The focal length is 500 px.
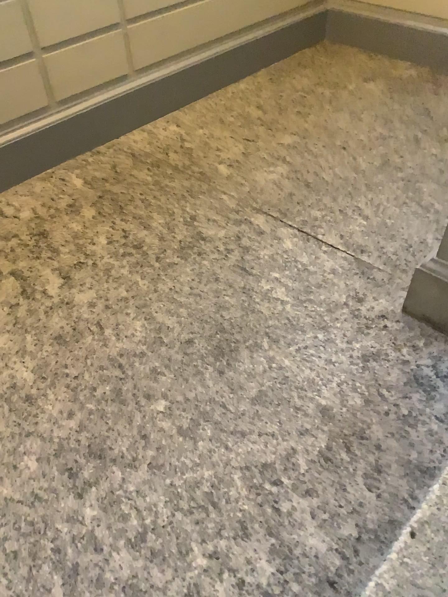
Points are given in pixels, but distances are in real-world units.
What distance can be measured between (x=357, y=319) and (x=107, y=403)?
3.55 feet

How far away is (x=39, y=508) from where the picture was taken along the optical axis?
1.59 meters

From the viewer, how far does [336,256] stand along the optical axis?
2418 millimetres

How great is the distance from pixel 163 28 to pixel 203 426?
2.70 metres

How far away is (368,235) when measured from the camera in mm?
2520

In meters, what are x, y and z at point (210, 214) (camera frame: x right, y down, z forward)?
(-0.07, -0.42, 2.69)

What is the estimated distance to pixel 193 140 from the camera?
330 centimetres

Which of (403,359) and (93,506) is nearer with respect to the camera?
(93,506)

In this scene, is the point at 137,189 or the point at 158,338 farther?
the point at 137,189

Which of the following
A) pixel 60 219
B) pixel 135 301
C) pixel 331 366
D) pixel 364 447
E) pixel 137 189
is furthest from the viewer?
pixel 137 189

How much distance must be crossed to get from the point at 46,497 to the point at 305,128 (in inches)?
108

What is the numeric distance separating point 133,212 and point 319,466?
5.56 feet

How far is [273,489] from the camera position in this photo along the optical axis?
1.61 meters

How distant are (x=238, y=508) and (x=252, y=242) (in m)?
1.34

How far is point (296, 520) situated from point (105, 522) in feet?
1.96

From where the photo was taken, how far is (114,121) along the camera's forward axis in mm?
3258

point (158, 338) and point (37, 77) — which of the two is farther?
point (37, 77)

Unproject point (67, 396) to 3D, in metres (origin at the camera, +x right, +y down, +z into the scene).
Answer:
(-0.59, 0.40, 1.89)

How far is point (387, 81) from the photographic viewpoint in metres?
3.87

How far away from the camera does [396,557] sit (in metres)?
1.33

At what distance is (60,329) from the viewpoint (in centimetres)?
214

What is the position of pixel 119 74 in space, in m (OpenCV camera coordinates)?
(-0.67, -1.39, 3.17)

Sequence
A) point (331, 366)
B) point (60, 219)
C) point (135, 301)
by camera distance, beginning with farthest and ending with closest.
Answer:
point (60, 219) → point (135, 301) → point (331, 366)
